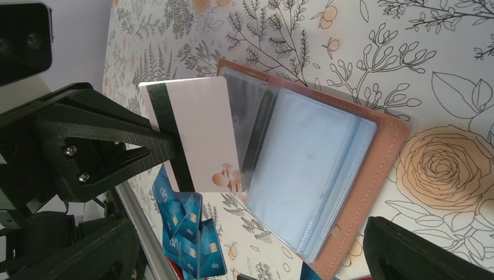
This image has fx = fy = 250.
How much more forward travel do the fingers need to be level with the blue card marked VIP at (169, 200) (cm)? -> I'd say 17.6 cm.
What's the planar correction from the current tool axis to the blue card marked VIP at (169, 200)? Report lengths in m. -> Move 0.105 m to the left and 0.128 m down.
